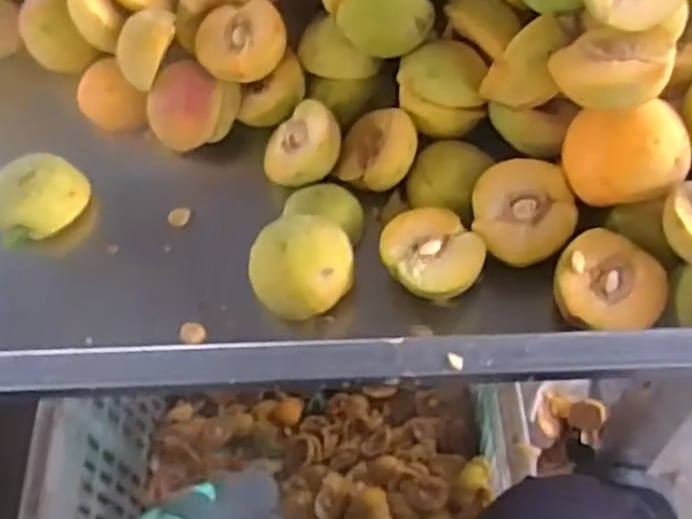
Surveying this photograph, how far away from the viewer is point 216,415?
0.860m

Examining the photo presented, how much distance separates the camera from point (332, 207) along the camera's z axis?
50.3cm

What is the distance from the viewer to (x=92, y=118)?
1.936 feet

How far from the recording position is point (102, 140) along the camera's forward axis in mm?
587

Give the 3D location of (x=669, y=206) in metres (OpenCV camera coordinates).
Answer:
(0.186, -0.031, 0.433)

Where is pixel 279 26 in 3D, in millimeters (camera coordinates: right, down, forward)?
(-46, -163, 540)

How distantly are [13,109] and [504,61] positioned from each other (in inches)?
14.77

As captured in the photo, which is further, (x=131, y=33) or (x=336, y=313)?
(x=131, y=33)

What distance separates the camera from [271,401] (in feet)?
2.808

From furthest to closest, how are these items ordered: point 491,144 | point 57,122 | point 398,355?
1. point 57,122
2. point 491,144
3. point 398,355

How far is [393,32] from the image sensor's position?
0.502 metres

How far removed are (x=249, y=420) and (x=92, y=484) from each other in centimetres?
21.6

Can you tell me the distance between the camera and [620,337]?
40.8 cm

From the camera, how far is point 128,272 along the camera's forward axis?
20.90 inches

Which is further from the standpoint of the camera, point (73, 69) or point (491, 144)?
point (73, 69)

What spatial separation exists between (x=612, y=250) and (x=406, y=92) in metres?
0.176

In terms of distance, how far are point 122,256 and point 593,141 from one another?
31.6 centimetres

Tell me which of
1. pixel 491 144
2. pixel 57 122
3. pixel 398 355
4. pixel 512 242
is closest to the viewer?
pixel 398 355

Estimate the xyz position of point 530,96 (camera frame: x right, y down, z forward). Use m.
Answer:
(0.116, -0.103, 0.480)

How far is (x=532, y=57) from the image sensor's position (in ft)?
1.523

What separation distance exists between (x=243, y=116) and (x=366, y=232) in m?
0.124

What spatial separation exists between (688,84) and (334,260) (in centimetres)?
24.8

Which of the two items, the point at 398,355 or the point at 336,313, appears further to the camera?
the point at 336,313
